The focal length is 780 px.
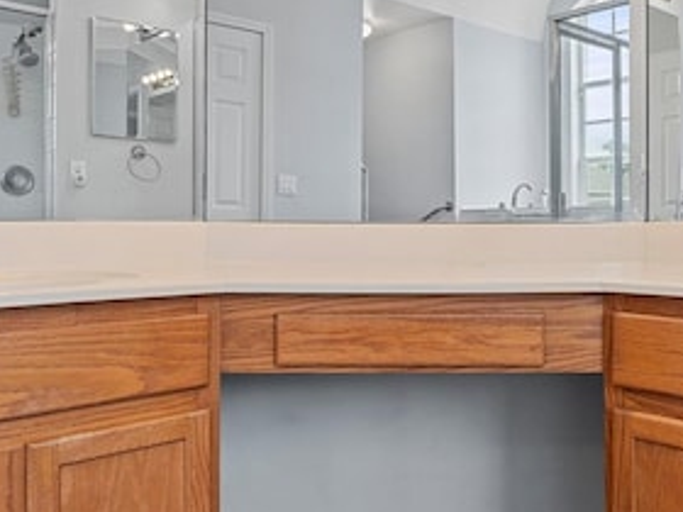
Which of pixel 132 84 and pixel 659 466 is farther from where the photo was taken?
pixel 132 84

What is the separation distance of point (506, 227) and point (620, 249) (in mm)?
300

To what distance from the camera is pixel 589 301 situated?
1.47 meters

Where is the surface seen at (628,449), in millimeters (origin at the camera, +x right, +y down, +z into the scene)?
(534, 360, 1413)

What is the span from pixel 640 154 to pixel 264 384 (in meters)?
1.17

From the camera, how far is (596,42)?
1.95 m

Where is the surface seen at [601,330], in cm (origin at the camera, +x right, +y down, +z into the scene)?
(50, 14, 146)

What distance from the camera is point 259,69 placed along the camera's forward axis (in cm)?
209

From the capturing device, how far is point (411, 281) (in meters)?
1.54

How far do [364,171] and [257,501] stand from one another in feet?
3.06

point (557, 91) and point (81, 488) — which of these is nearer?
point (81, 488)

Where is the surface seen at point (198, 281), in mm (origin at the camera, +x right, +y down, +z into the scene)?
(-266, 47, 1562)

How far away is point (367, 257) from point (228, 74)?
1.98 ft

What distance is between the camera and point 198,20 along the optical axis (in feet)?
6.88

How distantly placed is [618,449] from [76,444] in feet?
3.13

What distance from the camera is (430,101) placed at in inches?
80.1

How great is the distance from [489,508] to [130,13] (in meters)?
1.59

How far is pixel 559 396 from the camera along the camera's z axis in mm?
2056

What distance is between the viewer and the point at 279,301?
1.60 metres

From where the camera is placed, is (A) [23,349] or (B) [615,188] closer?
(A) [23,349]

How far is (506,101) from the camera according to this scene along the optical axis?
2.00 meters
